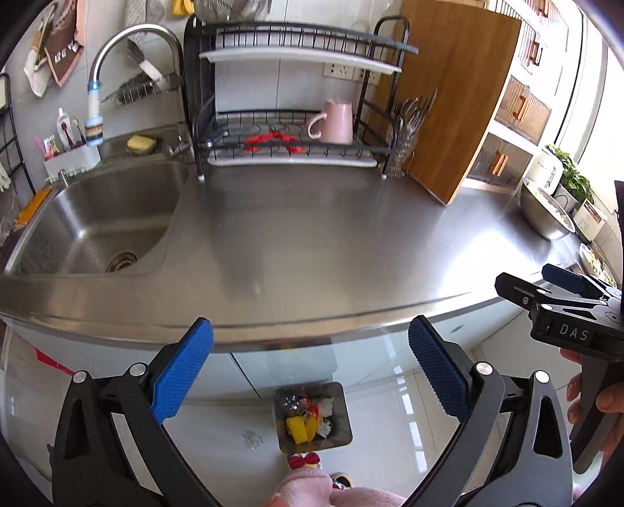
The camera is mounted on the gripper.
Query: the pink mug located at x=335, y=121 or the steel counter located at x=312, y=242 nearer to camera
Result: the steel counter
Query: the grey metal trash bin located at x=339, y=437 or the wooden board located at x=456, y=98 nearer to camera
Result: the wooden board
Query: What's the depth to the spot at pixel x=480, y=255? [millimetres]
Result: 393mm
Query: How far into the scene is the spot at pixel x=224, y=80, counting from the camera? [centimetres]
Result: 48.2cm
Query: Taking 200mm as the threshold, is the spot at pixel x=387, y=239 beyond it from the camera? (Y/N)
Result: Y
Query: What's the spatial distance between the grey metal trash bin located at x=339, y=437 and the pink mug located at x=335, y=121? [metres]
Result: 0.818m
